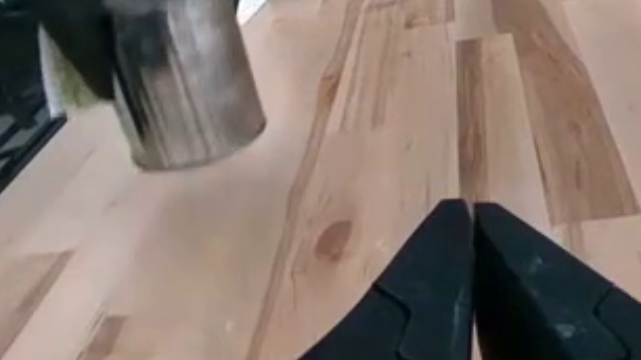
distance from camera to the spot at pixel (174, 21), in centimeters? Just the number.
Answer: 34.2
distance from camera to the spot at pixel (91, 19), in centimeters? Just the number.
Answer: 33.0
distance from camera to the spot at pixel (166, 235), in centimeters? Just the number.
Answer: 40.4
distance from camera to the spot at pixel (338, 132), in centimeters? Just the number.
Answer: 44.9
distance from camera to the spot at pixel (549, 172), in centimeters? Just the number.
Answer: 35.3
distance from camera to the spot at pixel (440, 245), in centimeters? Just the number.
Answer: 8.7
